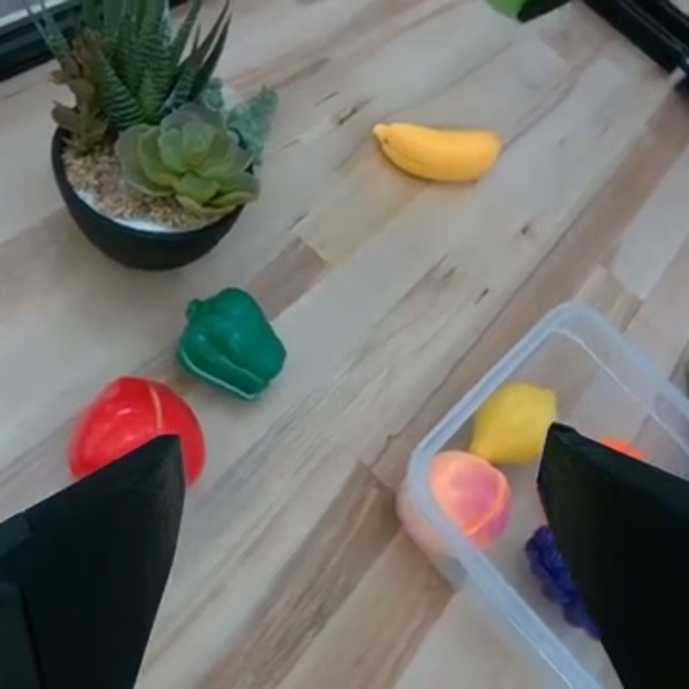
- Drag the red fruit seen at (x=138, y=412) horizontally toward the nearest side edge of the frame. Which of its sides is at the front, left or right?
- left
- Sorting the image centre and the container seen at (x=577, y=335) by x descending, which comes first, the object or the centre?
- the object
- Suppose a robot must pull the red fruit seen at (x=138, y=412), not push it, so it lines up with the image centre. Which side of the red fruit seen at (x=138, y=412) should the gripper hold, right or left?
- right
